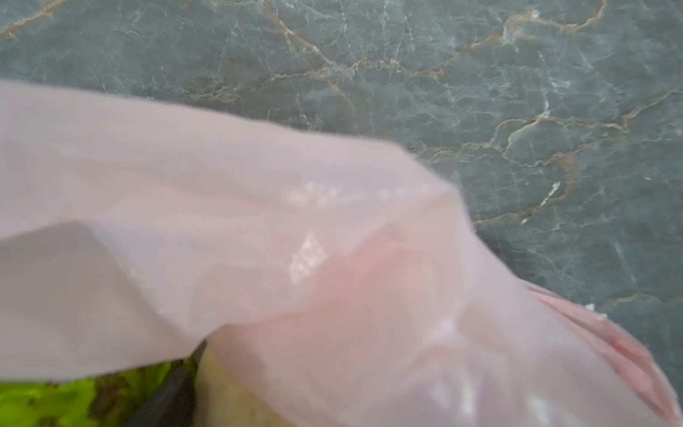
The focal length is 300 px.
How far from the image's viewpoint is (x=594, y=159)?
0.630 feet

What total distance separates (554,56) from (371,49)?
4.52 inches

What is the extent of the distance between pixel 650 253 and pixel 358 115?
17.0 centimetres

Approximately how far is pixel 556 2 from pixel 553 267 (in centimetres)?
16.3

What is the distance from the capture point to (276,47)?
169 millimetres

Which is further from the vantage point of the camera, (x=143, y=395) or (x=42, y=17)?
(x=42, y=17)

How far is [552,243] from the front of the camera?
0.175m

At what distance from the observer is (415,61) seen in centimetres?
18.5

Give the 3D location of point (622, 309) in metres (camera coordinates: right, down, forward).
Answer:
(0.141, 0.046, 0.174)

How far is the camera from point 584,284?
6.83 inches

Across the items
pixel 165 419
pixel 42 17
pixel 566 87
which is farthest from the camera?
pixel 566 87

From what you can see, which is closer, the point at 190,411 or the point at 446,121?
the point at 190,411

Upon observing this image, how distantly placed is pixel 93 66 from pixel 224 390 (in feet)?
0.564

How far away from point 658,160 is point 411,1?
16.8 cm

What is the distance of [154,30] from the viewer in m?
0.158

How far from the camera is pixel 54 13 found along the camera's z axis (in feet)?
0.488

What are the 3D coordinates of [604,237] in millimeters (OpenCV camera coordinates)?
(139, 12, 182)

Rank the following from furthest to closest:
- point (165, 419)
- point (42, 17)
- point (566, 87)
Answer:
point (566, 87) → point (42, 17) → point (165, 419)

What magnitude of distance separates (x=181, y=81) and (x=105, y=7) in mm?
64

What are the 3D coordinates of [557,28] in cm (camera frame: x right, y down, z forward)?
(13.4, -10.9, 20.9)

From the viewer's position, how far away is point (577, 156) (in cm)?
19.0

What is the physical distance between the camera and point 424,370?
0.363 ft
